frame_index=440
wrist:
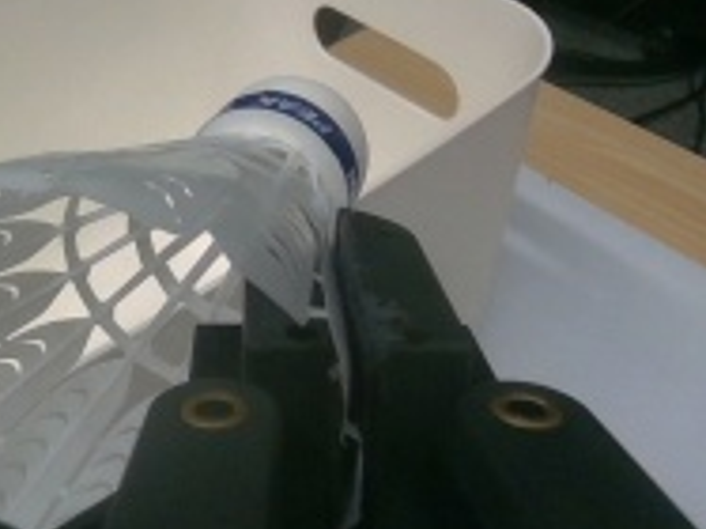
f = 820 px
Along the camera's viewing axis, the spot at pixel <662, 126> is 59.6 inches out.
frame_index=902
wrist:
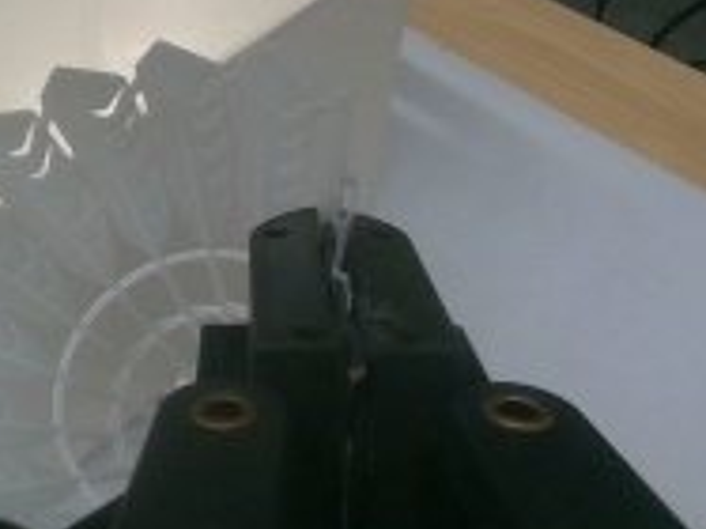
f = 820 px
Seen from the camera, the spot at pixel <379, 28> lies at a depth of 9.6 inches.
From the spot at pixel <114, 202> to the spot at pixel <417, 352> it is 4.0 inches.
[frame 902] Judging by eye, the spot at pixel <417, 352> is 3.1 inches from the camera.
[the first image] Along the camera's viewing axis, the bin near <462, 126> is 9.1 inches out.
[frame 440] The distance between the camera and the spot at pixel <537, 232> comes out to 16.4 inches.
